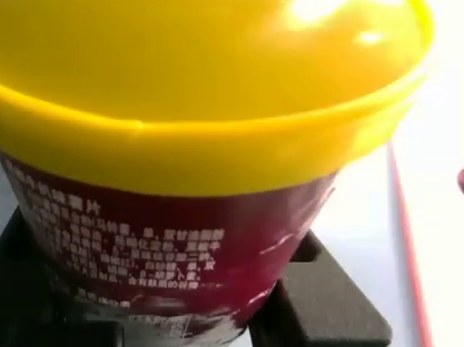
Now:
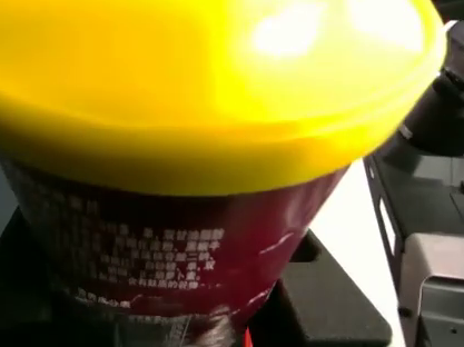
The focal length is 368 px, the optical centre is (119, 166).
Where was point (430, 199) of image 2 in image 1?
out of view
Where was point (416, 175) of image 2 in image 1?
out of view
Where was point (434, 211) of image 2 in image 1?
out of view
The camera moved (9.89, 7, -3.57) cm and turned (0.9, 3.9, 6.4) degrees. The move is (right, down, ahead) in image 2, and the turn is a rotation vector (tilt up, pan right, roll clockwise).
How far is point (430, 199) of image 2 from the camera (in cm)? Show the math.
Same point in image 1: out of view, so can't triangulate
Depth by eye ≈ 41.7 cm
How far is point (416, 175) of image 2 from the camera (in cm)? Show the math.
Same point in image 1: out of view, so can't triangulate
Depth by eye ≈ 44.0 cm
